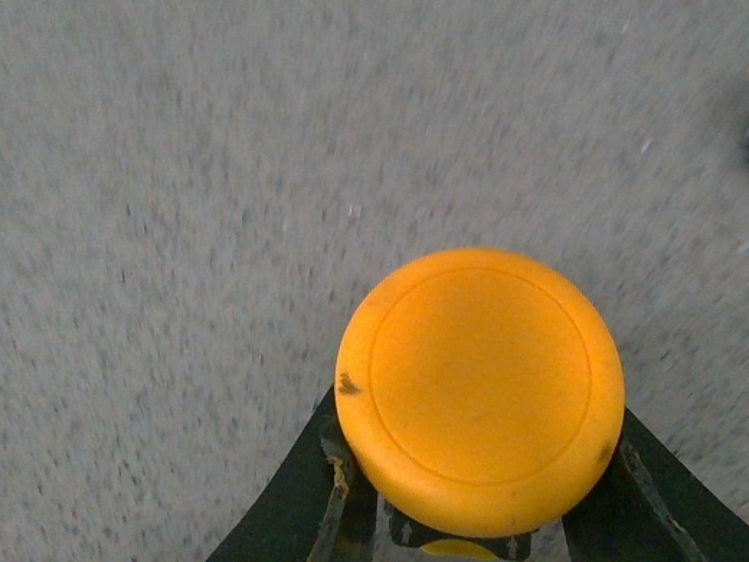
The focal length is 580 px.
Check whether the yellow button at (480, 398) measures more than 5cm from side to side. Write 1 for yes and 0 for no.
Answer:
0
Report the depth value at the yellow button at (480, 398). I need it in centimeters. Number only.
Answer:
7.1
